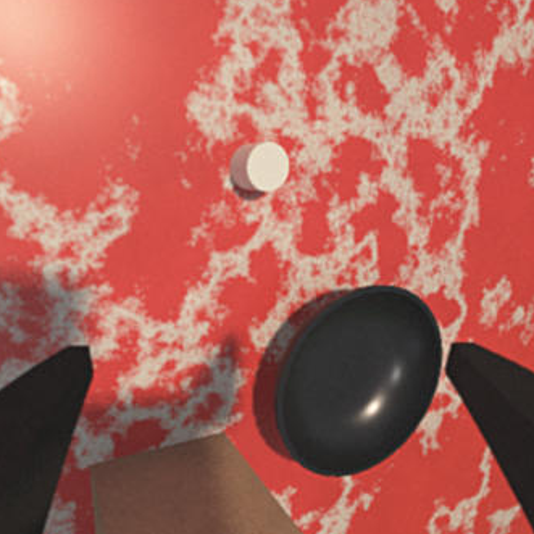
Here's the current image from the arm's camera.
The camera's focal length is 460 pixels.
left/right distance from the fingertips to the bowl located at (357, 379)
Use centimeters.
About 7 cm to the right, I think.
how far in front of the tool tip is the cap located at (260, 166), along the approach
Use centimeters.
Approximately 11 cm.
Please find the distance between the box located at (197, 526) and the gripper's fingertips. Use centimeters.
11 cm away.
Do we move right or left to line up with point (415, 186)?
Hmm, right.
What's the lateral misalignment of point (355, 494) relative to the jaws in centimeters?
Looks like 7 cm to the right.
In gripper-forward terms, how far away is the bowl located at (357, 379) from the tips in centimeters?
Roughly 13 cm.
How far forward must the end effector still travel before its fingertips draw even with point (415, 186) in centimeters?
About 17 cm.
